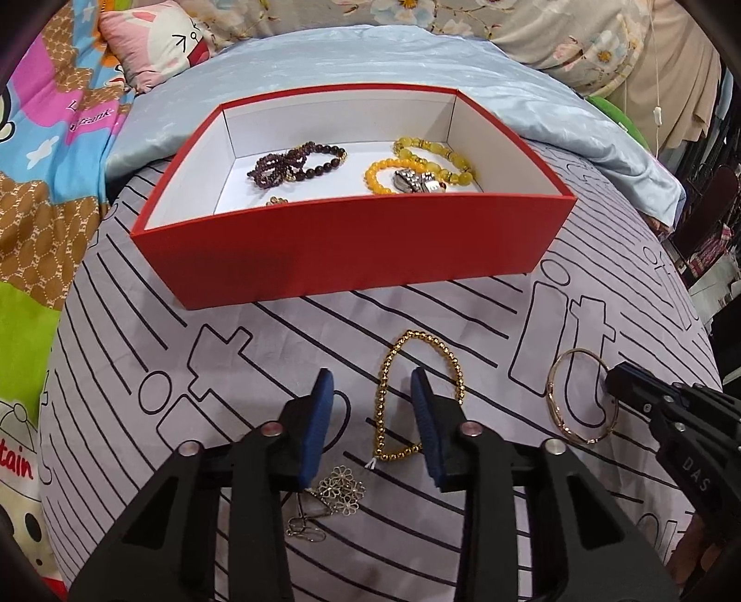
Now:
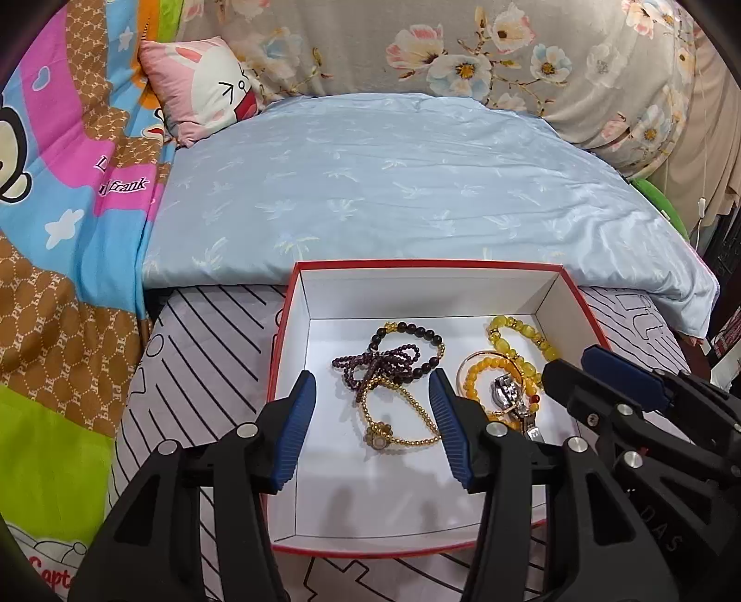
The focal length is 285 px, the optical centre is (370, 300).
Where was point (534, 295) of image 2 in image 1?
[437, 119]
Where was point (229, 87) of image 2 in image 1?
[182, 38]
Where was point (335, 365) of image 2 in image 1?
[249, 175]
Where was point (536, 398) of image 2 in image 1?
[442, 185]
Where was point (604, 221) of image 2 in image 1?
[535, 100]
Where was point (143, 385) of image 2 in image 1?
[96, 239]
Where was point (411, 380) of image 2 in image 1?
[312, 176]
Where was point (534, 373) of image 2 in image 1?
[439, 169]
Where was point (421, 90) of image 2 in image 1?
[365, 22]
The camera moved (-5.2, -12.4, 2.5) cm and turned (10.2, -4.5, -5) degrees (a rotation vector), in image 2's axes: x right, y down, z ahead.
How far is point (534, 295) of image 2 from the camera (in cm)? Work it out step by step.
Same point in image 1: (437, 119)
Lens distortion: too large to triangulate
Depth: about 23.2 cm
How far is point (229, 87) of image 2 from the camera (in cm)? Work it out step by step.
Same point in image 1: (182, 38)
Lens distortion: too large to triangulate
Depth: about 53.3 cm
